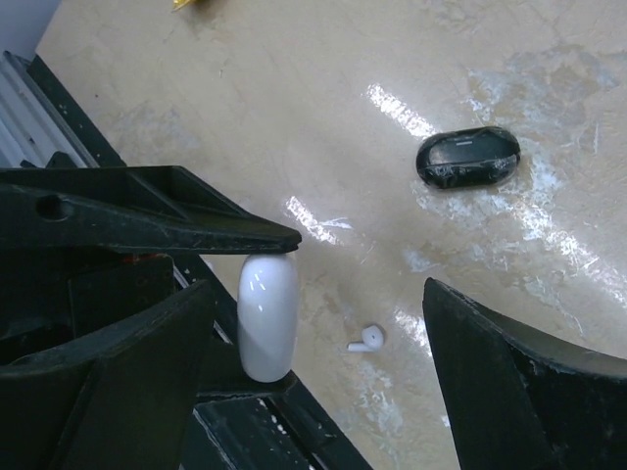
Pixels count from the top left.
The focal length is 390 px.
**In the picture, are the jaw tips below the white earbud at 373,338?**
no

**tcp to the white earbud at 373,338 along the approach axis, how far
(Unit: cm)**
4.7 cm

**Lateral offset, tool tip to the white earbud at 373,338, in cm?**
4.1 cm right

